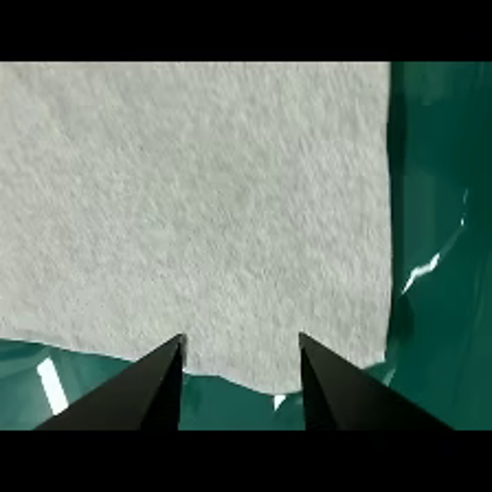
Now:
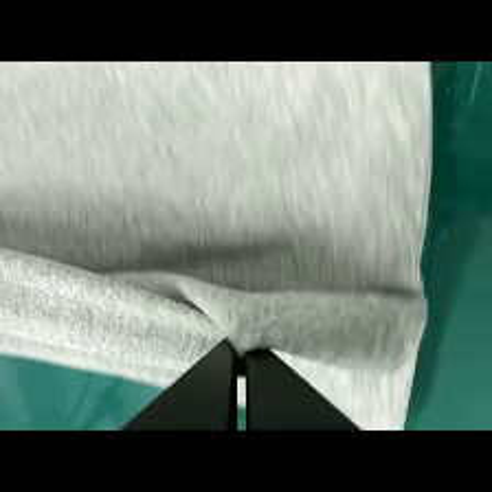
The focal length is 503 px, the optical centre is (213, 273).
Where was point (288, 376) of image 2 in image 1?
on the gripper
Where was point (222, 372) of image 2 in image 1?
on the gripper
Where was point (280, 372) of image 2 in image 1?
on the gripper
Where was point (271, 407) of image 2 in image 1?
on the gripper
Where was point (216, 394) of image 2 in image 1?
on the gripper
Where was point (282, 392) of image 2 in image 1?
on the gripper
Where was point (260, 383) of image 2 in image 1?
on the gripper
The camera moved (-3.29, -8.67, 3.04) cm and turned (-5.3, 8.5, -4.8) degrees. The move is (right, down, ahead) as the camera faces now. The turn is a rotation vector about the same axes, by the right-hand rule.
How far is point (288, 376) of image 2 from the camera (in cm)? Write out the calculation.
Match in image 1: it moves with the camera, so can't triangulate
Depth by eye ≈ 13.3 cm
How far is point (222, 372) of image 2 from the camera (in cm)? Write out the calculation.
Match in image 1: it moves with the camera, so can't triangulate
Depth by eye ≈ 13.1 cm
